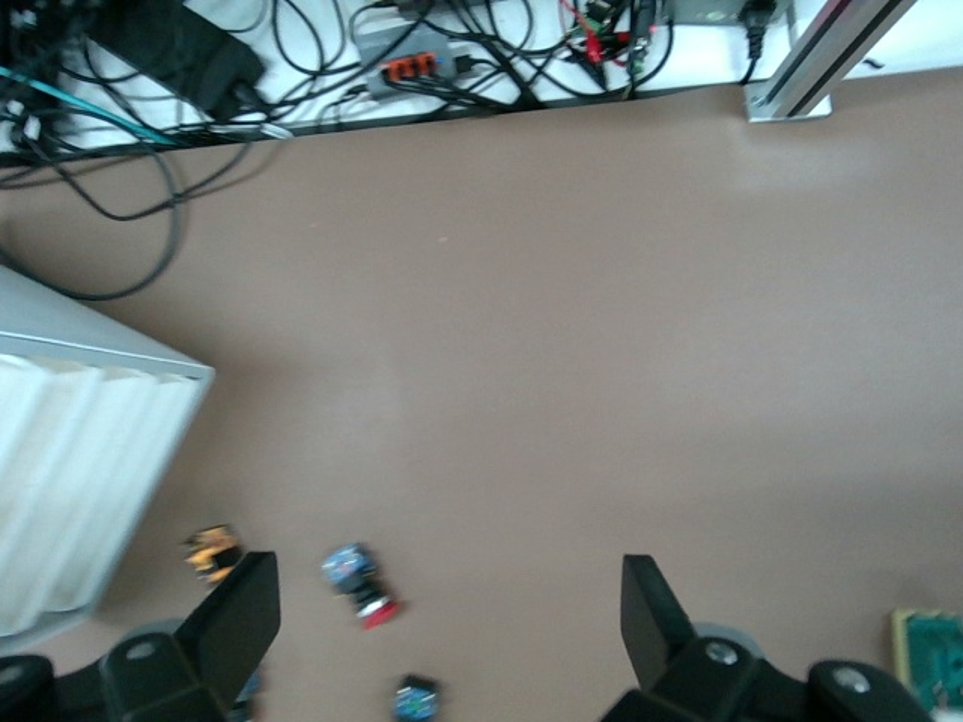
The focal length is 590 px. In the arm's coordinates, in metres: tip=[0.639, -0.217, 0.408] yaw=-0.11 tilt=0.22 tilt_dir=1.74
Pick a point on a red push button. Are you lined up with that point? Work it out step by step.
Red push button: pixel (361, 582)
Spot straight below the gripper: (504, 482)
Error right in the image ~ -0.136 m
Error up in the image ~ -0.091 m
Image right, in the arm's axes = (cos(yaw), sin(yaw)) = (cos(-0.11), sin(-0.11)) = (0.994, -0.110)
Image up, in the arm's axes = (-sin(yaw), cos(yaw)) = (0.110, 0.994)
Move = error right * image right + error up * image up = -0.136 * (0.994, -0.110) + (-0.091) * (0.110, 0.994) = (-0.145, -0.075) m
Target = tip + move = (0.639, -0.217) + (-0.145, -0.075) = (0.494, -0.292) m
Length of the move = sqrt((-0.145)**2 + (-0.075)**2) = 0.163 m
Lined up (within 0.02 m)? 0.163 >= 0.02, so no
